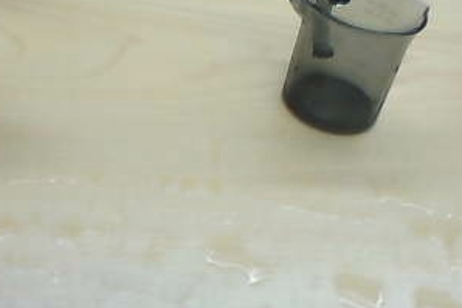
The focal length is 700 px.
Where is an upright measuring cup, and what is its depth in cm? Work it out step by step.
Position in the image: (349, 50)
Edge pixels: (300, 26), (396, 76)
Span in the image = √((396 - 300)² + (76 - 26)²) = 108 px
True span ≈ 5.0 cm
Distance from the camera = focal length × true span / span in the image = 700 × 5.0 / 108 = 32.4 cm
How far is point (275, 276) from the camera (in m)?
0.260
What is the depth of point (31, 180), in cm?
27.2
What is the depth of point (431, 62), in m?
0.408
